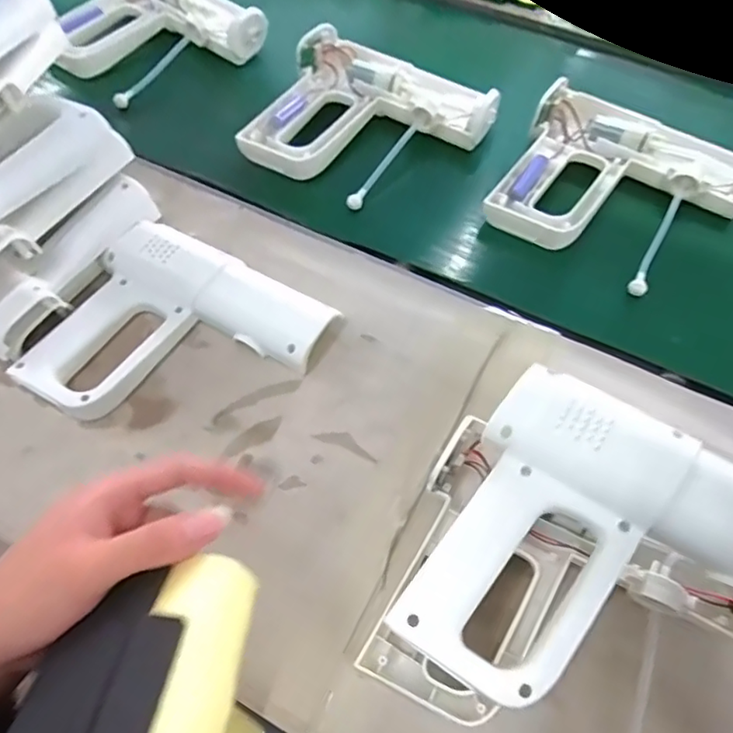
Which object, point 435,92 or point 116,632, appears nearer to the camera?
point 116,632

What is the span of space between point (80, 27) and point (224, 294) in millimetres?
428

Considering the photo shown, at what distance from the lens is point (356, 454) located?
449 millimetres

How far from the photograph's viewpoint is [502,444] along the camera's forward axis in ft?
1.14

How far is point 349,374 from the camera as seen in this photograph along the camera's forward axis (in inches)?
18.82

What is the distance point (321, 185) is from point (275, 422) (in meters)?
0.26

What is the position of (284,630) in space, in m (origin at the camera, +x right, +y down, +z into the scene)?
(-0.054, 0.175, 0.394)

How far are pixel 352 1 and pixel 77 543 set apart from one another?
73.4 centimetres

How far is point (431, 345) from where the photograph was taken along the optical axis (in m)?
0.49

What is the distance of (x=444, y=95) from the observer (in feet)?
1.96

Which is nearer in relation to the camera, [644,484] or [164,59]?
[644,484]

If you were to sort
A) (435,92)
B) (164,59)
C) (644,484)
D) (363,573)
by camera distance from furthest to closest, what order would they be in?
(164,59) → (435,92) → (363,573) → (644,484)

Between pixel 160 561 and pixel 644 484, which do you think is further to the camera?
pixel 644 484

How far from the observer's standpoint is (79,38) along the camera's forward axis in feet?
2.18

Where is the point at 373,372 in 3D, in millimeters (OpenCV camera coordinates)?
(6, 5, 479)

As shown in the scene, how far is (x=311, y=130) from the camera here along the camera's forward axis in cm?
60.9

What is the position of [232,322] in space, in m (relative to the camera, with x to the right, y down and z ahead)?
(-0.110, -0.036, 0.486)

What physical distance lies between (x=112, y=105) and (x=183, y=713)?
2.062 feet

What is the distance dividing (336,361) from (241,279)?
105 mm

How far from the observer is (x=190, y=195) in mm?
565

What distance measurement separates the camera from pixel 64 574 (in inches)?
10.70

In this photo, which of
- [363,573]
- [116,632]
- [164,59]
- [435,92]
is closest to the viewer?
[116,632]

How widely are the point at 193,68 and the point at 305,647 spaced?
61.3cm
